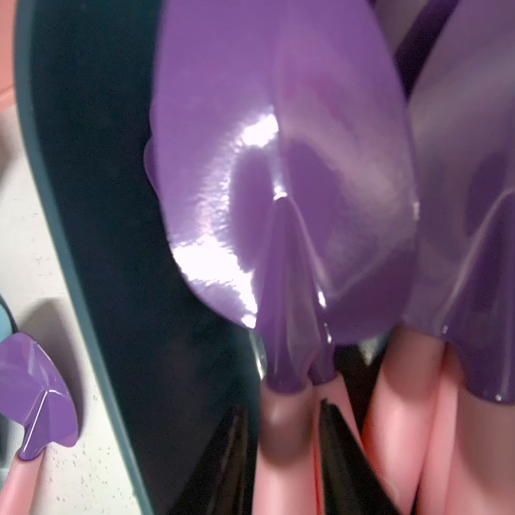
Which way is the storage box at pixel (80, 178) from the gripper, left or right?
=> left
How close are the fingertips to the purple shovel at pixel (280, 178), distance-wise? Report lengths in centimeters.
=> 7.2 cm
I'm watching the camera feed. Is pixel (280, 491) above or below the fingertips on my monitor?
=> below
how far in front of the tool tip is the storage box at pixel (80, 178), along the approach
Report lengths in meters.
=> 0.018 m
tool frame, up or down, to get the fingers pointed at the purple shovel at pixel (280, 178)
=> up
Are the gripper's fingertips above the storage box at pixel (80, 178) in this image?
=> no
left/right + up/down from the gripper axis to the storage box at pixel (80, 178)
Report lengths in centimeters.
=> left by 5.7 cm, up by 6.9 cm
